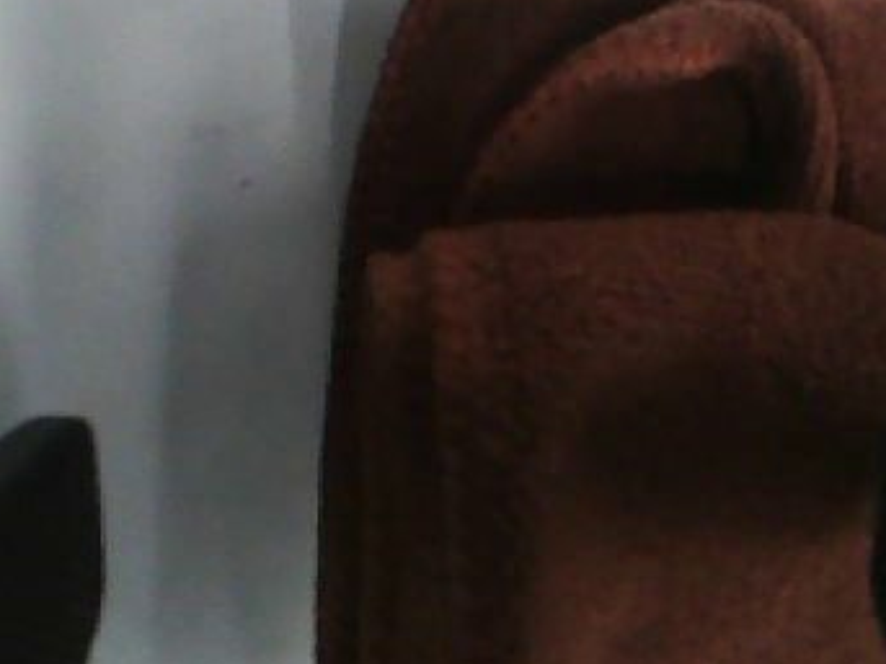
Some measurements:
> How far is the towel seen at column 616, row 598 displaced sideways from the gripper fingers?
1.1 centimeters to the right
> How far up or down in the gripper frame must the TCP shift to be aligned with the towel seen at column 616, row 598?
0.4 centimeters down
